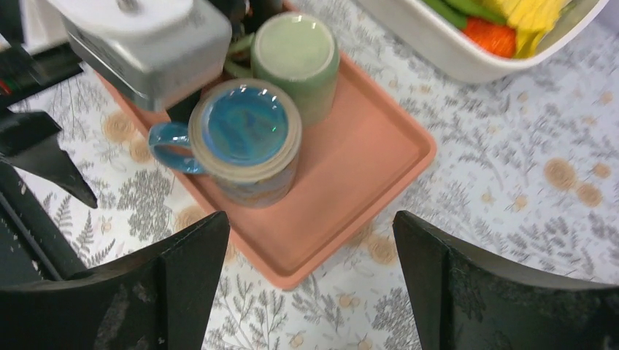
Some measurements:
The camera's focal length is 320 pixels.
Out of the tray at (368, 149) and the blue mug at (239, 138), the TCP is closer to the blue mug.
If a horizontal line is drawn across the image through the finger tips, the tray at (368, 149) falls above it.
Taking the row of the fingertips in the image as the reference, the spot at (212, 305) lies below it.
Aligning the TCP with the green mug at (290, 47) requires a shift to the left.
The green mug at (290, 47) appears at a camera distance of 283 millimetres.
